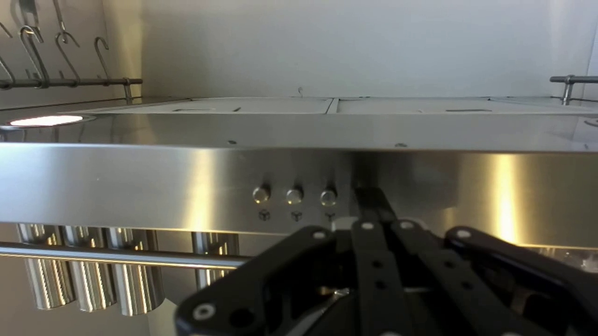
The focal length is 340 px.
Query: What is the true 3D distance from the spot at pixel [292, 169] to the spot at pixel [537, 165]? Answer in centimetres.
Result: 12.0 centimetres
Query: What's the depth of the spot at pixel [310, 34] in this frame? Answer in centimetres.
Result: 62.7 centimetres
Query: the spot at pixel [292, 169] further from lens than the spot at pixel [189, 248]
True or false?
Result: false
Query: Checking: how far is the spot at pixel [537, 165] from my camera right now? Answer in centimetres.
Result: 16.7 centimetres
Query: Camera-to-spot at pixel [253, 83] range? Answer in centimetres.
Result: 65.9 centimetres
